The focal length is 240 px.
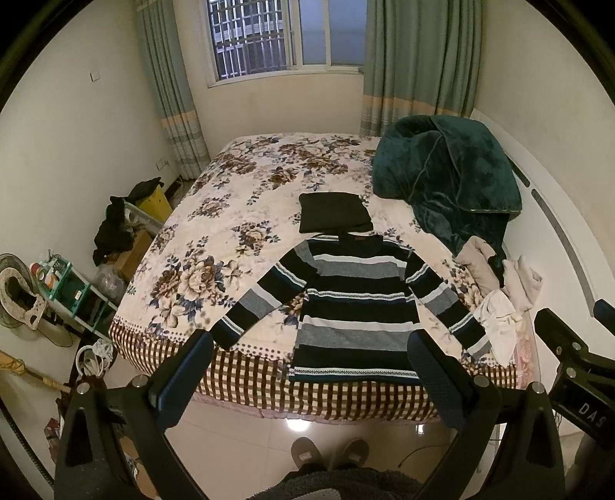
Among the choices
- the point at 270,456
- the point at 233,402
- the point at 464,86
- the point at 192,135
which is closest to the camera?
the point at 233,402

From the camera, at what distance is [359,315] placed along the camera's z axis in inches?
29.16

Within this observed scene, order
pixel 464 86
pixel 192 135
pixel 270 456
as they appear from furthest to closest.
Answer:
pixel 192 135 > pixel 464 86 > pixel 270 456

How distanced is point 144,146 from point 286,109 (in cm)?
132.1

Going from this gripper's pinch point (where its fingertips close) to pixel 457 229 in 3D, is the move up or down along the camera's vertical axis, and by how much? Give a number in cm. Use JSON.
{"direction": "up", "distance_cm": 18.5}

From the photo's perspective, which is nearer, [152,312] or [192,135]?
[152,312]

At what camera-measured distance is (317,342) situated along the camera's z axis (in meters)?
0.69

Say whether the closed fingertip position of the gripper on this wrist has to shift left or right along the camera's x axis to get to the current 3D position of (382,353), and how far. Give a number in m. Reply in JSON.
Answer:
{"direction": "right", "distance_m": 0.222}

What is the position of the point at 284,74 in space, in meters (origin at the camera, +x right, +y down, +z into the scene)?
(-0.192, -1.457, 1.404)

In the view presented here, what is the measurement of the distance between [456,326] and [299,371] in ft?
1.81

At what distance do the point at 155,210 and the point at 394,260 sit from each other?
1804mm

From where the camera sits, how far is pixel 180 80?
52.31 inches

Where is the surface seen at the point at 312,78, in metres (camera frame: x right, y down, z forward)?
(0.025, -1.396, 1.404)

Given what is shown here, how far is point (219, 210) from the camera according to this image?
111.4 cm

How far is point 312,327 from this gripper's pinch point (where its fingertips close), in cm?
61.4

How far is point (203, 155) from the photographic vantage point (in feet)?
6.54

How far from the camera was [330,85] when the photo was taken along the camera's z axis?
4.692 feet

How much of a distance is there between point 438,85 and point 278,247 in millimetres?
1612

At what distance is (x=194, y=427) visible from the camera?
87.7cm

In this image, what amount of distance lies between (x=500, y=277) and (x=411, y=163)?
26.79 inches

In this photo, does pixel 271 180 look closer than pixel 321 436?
No

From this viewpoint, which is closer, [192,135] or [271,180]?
[271,180]

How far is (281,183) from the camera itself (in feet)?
3.96

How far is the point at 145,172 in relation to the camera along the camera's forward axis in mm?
1674

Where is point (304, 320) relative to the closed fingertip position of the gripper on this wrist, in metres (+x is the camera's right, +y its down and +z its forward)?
(-0.015, 0.151, 0.602)

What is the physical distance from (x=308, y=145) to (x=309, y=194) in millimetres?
567

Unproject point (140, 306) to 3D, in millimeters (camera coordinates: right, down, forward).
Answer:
(-707, 185, 796)
